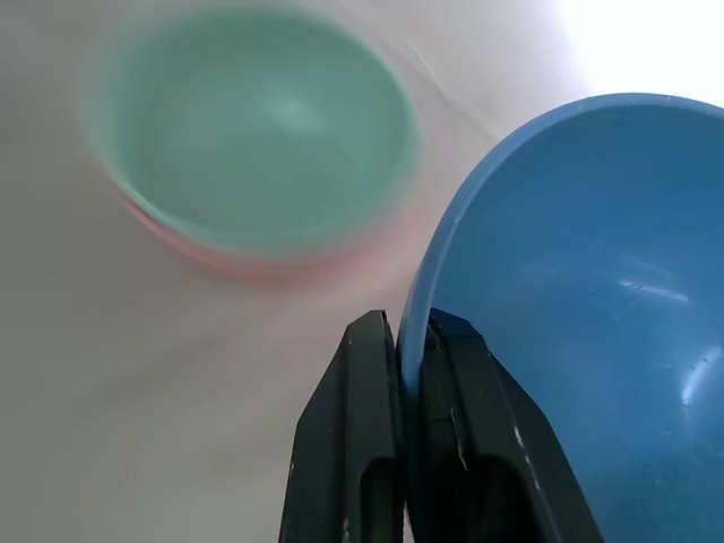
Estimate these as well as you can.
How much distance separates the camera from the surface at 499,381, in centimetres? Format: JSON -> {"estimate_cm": 6.8}
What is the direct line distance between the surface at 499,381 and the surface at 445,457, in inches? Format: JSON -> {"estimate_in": 0.6}
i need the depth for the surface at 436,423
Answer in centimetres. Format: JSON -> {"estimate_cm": 6.4}
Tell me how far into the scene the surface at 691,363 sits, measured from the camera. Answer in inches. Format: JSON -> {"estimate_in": 5.5}
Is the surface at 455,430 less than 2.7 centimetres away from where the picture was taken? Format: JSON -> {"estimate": false}
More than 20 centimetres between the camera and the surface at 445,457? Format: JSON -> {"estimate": false}
